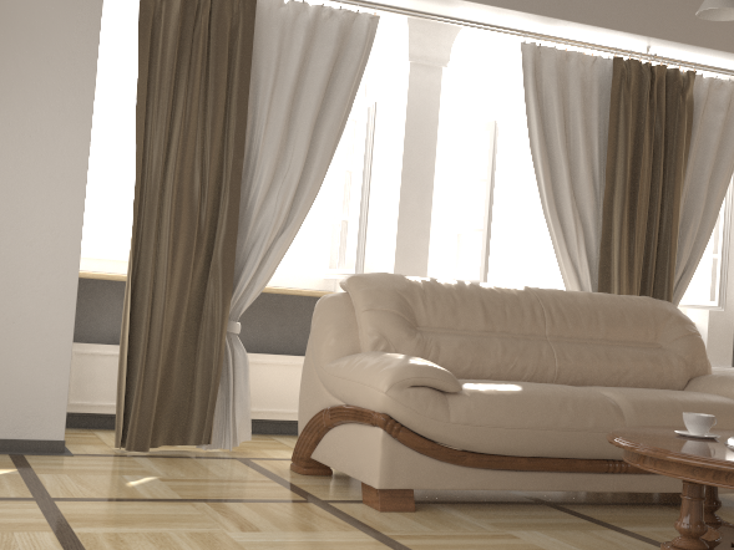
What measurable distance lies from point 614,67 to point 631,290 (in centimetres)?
121

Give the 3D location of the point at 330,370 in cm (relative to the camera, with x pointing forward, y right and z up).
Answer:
(454, -15, -39)

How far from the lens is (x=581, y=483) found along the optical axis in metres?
4.40

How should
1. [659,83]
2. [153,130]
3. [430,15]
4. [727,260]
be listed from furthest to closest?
[727,260]
[659,83]
[430,15]
[153,130]

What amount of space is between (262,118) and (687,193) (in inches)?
101

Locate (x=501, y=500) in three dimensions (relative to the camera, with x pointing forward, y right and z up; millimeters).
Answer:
(4509, 544, -915)

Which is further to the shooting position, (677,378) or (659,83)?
(659,83)

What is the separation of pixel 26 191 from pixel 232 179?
0.95m

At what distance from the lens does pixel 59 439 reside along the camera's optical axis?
4.75m

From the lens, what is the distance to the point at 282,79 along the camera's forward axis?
5.32 metres

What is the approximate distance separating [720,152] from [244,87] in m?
2.89

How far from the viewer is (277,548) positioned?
10.9 feet

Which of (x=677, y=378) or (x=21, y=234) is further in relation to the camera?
(x=677, y=378)

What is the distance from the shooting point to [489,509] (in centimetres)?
428

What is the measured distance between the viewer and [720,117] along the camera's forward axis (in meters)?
6.33

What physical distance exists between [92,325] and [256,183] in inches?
47.0

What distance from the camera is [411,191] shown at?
19.7 ft

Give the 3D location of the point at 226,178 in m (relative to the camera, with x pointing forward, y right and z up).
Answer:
(5.21, -0.67, 0.46)

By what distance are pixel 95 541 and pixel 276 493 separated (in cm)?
113

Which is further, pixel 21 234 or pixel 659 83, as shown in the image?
pixel 659 83

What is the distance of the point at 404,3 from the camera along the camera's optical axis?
5.63 meters

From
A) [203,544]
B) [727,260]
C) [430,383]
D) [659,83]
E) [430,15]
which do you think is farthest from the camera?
[727,260]

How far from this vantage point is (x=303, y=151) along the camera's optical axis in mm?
5332
